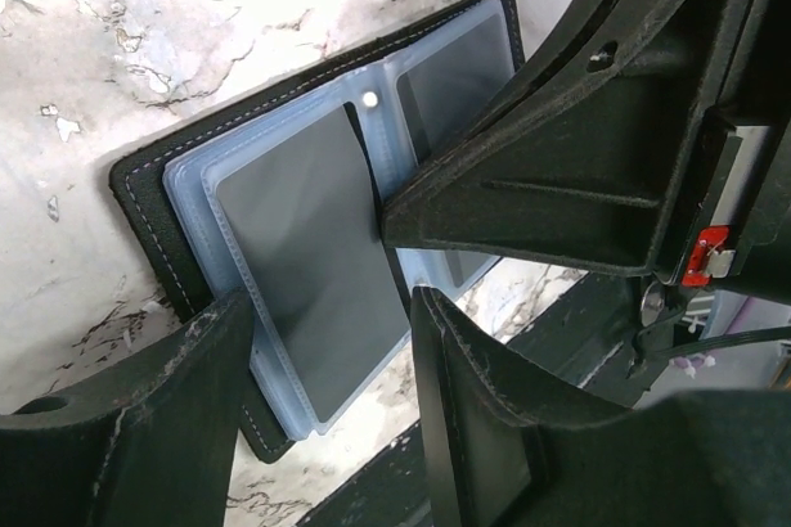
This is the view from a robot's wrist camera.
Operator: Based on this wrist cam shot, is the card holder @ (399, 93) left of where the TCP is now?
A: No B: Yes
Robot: A
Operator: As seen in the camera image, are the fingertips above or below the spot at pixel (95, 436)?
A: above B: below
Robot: A
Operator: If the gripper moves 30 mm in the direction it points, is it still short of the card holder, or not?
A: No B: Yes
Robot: B
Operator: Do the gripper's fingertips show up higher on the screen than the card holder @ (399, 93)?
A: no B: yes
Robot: A
